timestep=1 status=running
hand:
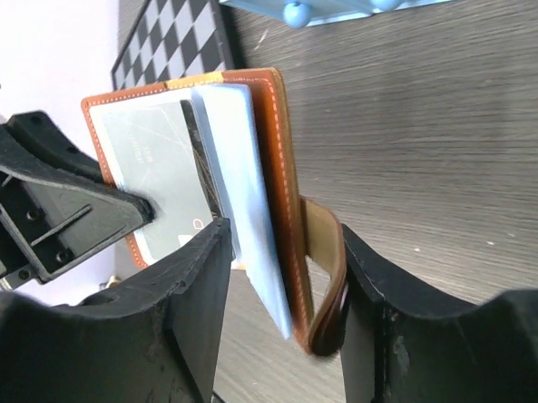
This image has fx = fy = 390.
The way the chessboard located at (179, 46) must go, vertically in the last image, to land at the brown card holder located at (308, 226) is down.
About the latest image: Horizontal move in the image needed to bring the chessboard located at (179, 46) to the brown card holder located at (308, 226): right.
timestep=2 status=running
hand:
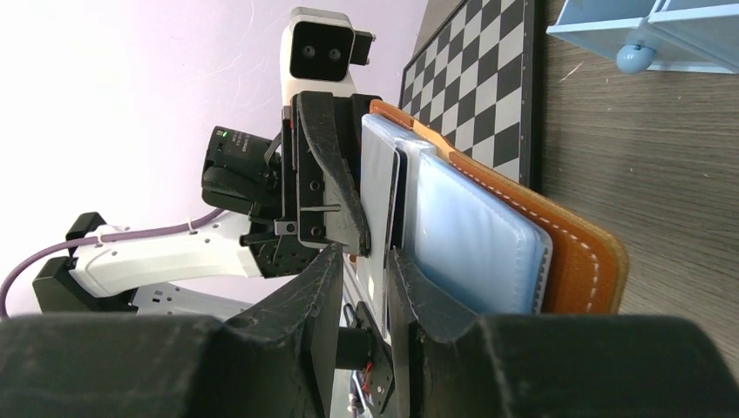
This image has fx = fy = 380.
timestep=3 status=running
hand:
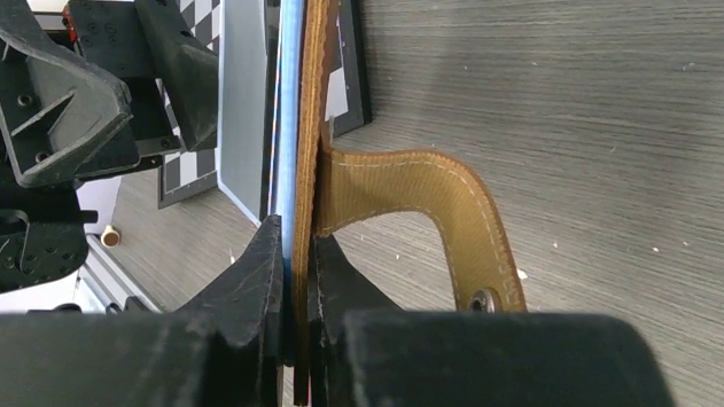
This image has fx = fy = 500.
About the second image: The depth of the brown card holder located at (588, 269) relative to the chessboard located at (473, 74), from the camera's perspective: closer.
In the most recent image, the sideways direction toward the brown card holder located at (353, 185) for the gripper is right.
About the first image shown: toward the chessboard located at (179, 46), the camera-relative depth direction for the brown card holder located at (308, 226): farther
